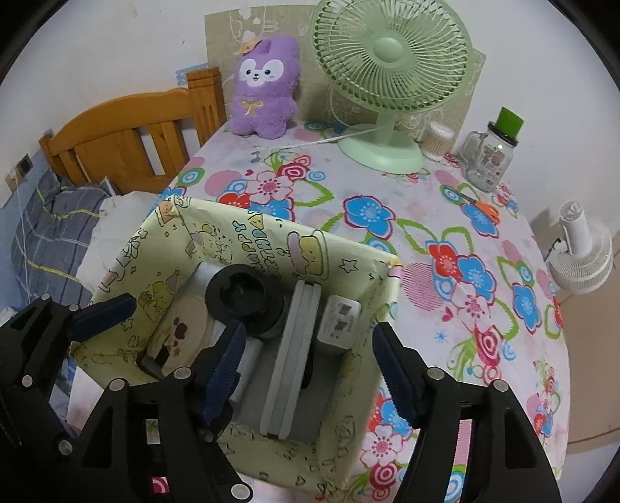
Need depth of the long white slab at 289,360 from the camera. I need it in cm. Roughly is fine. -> 16 centimeters
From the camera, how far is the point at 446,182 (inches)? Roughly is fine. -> 15 inches
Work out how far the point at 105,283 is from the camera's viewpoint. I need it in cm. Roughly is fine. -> 13 centimeters
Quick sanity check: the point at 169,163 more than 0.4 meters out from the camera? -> yes
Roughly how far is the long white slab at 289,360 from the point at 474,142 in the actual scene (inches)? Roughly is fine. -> 21 inches
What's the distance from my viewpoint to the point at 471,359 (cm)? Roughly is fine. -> 20 centimeters
